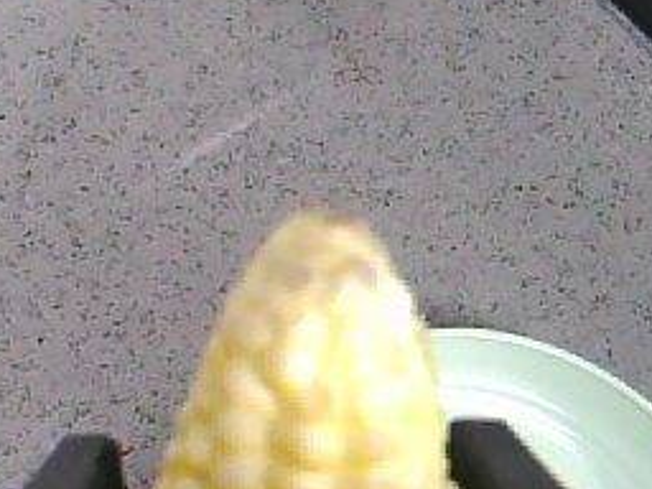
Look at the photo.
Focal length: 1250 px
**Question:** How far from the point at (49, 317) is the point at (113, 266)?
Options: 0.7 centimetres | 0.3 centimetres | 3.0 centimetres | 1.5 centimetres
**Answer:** 3.0 centimetres

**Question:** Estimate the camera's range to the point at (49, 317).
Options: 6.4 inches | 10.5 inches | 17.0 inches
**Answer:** 17.0 inches

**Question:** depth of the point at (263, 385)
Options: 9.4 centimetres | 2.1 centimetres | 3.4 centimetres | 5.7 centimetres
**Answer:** 9.4 centimetres

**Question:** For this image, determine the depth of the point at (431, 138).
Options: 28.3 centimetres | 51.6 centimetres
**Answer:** 51.6 centimetres

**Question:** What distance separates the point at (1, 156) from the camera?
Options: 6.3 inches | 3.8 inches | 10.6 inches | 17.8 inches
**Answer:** 17.8 inches

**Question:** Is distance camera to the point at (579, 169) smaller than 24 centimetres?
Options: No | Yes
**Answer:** No

